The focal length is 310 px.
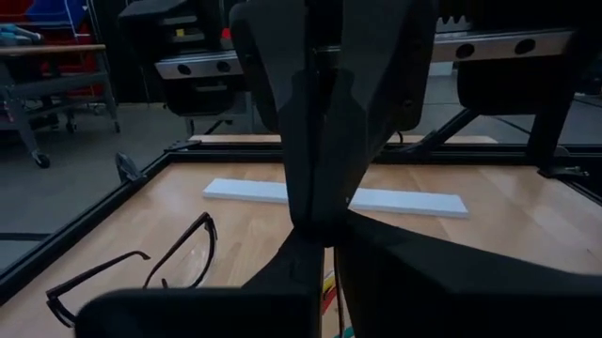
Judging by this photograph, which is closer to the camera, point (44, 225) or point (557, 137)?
point (557, 137)

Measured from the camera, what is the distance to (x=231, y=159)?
0.617 metres

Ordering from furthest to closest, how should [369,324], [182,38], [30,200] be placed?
1. [30,200]
2. [182,38]
3. [369,324]

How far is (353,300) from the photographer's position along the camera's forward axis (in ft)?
0.258

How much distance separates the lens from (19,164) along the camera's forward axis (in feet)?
9.037

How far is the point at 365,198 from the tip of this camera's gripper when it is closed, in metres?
0.365

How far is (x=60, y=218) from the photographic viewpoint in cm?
193.9

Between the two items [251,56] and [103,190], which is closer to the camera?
[251,56]

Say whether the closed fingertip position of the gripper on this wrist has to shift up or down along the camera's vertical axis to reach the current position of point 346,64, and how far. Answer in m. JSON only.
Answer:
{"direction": "up", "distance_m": 0.053}

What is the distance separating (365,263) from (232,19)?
0.095 metres

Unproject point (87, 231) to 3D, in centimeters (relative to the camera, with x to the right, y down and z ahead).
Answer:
(-28.9, 8.0, 40.5)

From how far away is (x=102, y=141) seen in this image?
3.334m

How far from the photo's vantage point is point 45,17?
376.4 cm

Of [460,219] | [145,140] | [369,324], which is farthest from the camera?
[145,140]

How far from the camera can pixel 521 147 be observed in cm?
60.8

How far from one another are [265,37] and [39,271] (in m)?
0.395

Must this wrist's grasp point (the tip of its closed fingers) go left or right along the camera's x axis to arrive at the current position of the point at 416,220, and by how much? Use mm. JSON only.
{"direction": "right", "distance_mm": 146}

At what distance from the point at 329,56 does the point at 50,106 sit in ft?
13.799

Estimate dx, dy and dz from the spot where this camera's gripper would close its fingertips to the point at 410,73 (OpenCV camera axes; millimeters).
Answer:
(29, -55, 1)

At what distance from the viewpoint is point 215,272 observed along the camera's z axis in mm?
335

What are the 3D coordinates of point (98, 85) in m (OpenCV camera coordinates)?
(-2.536, -1.065, 3.735)

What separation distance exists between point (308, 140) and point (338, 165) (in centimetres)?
1.1

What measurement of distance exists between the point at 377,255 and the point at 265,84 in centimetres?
7.9

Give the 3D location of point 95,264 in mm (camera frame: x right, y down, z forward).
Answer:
(-241, 108, 350)

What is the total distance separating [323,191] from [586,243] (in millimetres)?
450

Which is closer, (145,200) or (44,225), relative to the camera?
(145,200)

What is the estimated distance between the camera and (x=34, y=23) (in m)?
3.719
